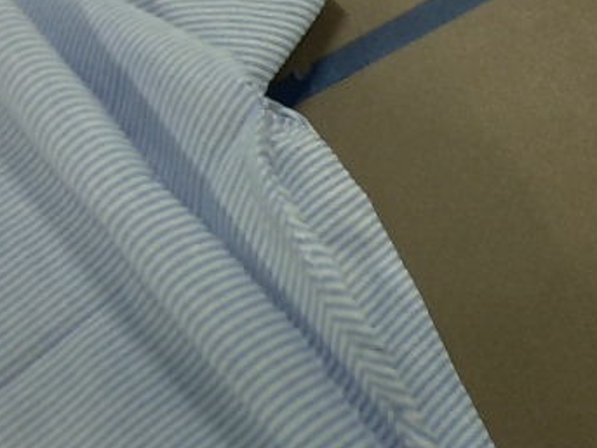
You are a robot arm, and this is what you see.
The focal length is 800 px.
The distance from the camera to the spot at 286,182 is 19.7 centimetres.
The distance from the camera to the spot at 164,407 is 19.2 centimetres.
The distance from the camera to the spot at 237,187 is 19.7 centimetres.
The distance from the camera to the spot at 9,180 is 22.9 centimetres.
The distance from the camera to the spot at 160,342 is 19.7 centimetres.
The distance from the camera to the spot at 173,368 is 19.4 centimetres.
